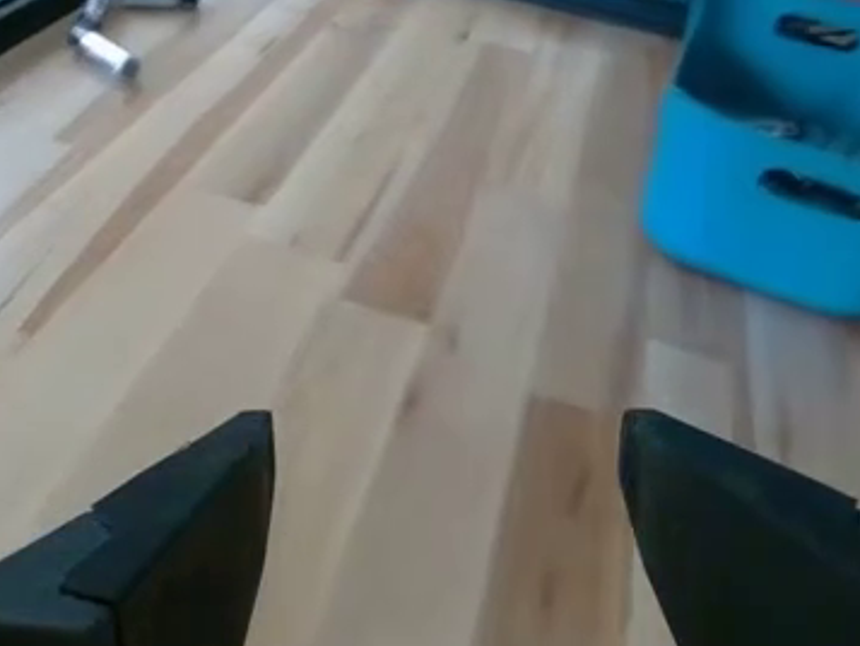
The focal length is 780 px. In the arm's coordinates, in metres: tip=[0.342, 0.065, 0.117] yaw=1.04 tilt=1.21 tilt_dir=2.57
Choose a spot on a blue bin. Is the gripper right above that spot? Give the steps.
Blue bin: at (834, 165)
Where the gripper would land: below the image
Error right in the image ≈ 0.170 m
Error up in the image ≈ 0.197 m
Image right, in the arm's axes = (cos(yaw), sin(yaw)) = (cos(1.04), sin(1.04)) = (0.506, 0.862)
Image up, in the arm's axes = (-sin(yaw), cos(yaw)) = (-0.862, 0.506)
Move = error right · image right + error up · image up = 0.170 · (0.506, 0.862) + 0.197 · (-0.862, 0.506) = (-0.084, 0.246) m
Target = tip + move = (0.342, 0.065) + (-0.084, 0.246) = (0.258, 0.311) m
Length of the move = √((-0.084)² + 0.246²) = 0.260 m
Lined up (within 0.02 m)? 0.260 ≥ 0.02, so no
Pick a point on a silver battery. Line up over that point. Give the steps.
Silver battery: at (102, 51)
Where the gripper would land: below the image
Error right in the image ≈ -0.160 m
Error up in the image ≈ 0.349 m
Image right, in the arm's axes = (cos(yaw), sin(yaw)) = (cos(1.04), sin(1.04)) = (0.506, 0.862)
Image up, in the arm's axes = (-sin(yaw), cos(yaw)) = (-0.862, 0.506)
Move = error right · image right + error up · image up = -0.160 · (0.506, 0.862) + 0.349 · (-0.862, 0.506) = (-0.382, 0.039) m
Target = tip + move = (0.342, 0.065) + (-0.382, 0.039) = (-0.040, 0.104) m
Length of the move = √((-0.382)² + 0.039²) = 0.384 m
Lined up to begin with (within 0.02 m)? 0.384 ≥ 0.02, so no
